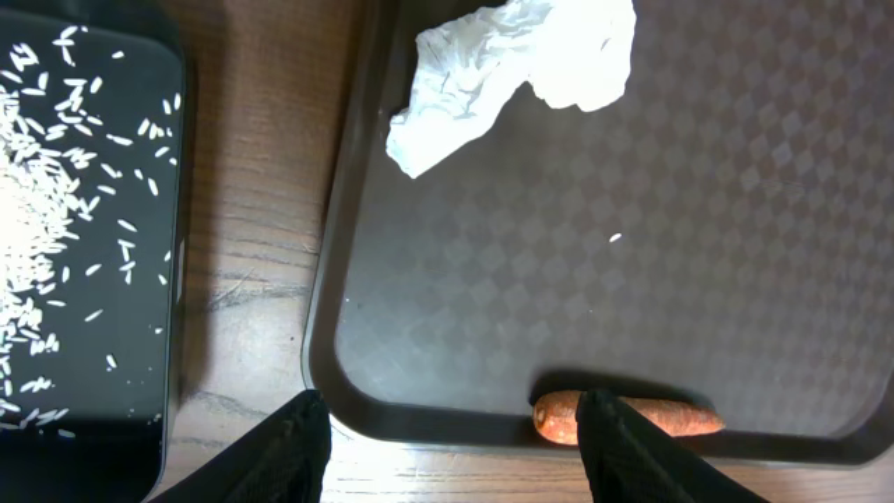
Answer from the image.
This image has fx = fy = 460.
Starting at the gripper's fingertips, how far do you go along each camera axis (x right, y down, z forward) to get to the white tissue? Answer in cm as x, y, z.
Answer: 4.1, -11.5, 8.0
How would the fingertips need to move, in cm along the camera axes x right, y down, z forward, to reach the carrot? Give x, y, z.
Answer: 13.4, 6.1, 16.1
